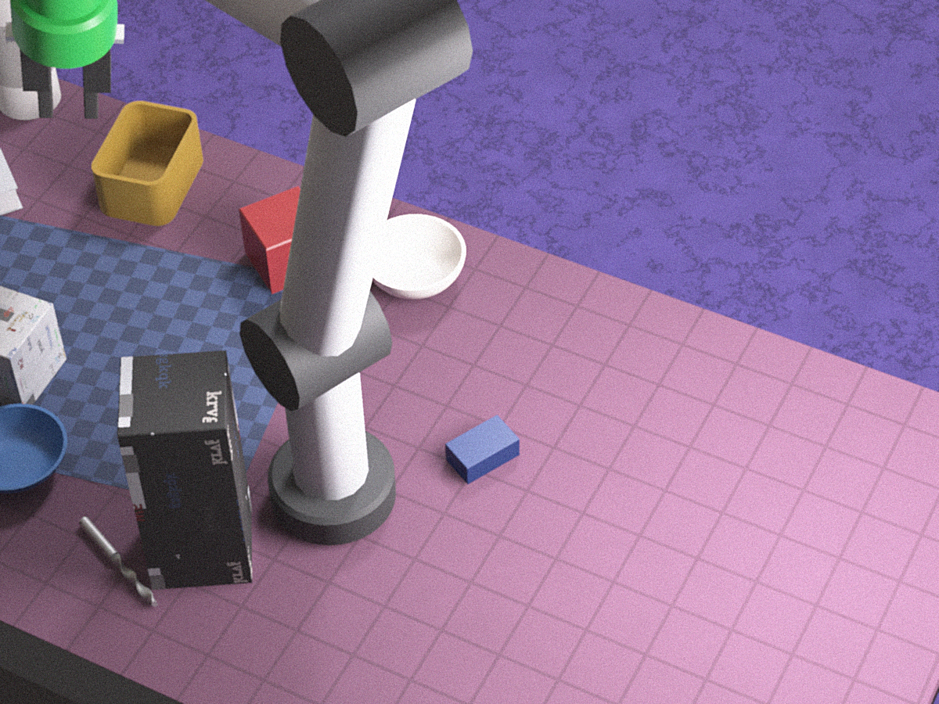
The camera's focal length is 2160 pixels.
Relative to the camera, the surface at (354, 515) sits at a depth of 1.69 m.
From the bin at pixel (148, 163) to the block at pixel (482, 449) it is 0.47 m.
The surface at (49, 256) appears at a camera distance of 1.93 m.
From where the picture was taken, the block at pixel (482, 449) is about 1.75 m away.
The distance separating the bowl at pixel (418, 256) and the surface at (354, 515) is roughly 0.31 m.
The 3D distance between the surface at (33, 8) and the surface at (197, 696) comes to 0.54 m.
